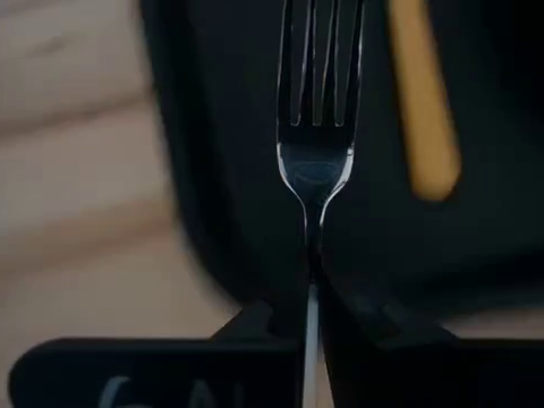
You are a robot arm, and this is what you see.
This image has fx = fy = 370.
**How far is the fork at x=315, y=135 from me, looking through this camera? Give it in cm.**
around 11.7 cm

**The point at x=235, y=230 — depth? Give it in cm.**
around 18.0 cm

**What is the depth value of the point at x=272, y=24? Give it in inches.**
around 7.1 in

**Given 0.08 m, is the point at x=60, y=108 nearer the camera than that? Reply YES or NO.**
NO

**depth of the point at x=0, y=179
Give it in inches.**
around 7.7 in

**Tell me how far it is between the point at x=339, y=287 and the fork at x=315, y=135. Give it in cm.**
around 5.5 cm

